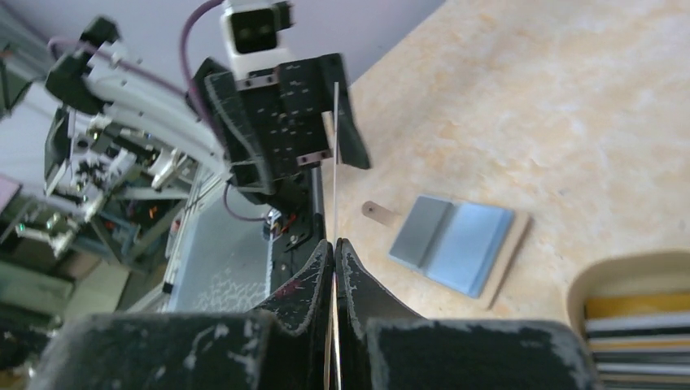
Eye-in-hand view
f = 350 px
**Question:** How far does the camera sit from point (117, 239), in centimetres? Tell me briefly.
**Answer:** Measured from the camera, point (117, 239) is 371.1 cm away.

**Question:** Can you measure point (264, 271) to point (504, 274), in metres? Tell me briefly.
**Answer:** Point (264, 271) and point (504, 274) sit about 0.424 m from each other.

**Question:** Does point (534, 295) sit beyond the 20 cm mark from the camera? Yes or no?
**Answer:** yes

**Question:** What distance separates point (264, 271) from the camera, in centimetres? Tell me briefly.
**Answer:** From where the picture was taken, point (264, 271) is about 63.1 cm away.

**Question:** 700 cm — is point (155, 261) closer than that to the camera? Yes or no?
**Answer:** yes

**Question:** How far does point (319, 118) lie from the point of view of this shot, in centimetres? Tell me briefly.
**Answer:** Seen from the camera, point (319, 118) lies at a depth of 33.8 cm.

